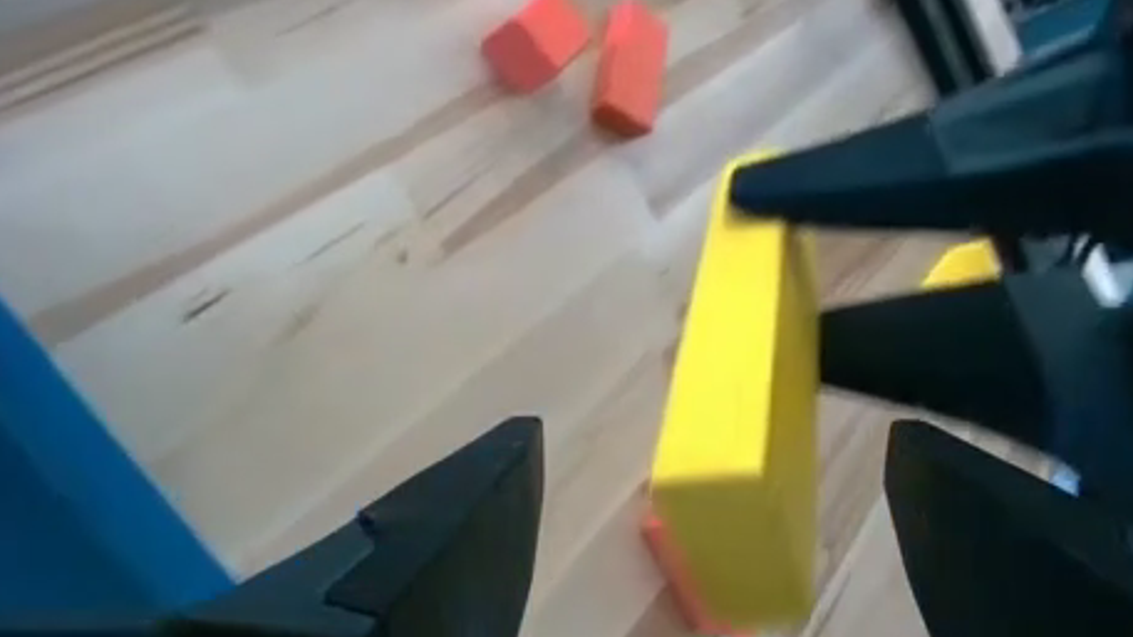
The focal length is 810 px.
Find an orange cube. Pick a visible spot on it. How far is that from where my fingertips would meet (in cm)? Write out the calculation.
Where the fingertips would meet: pixel (732, 460), depth ≈ 11.0 cm
Orange cube: pixel (539, 40), depth ≈ 33.7 cm
Ahead = object depth - fingertip depth = 33.7 - 11.0 = 22.7 cm
Right of the fingertips ≈ -6.0 cm
Down from the fingertips ≈ -13.6 cm
Total distance = √(ahead² + right² + down²) = √(22.7² + (-6.0)² + (-13.6)²) = 27.1 cm
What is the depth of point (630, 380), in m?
0.381
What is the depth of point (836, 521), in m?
0.468
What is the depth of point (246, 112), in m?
0.282
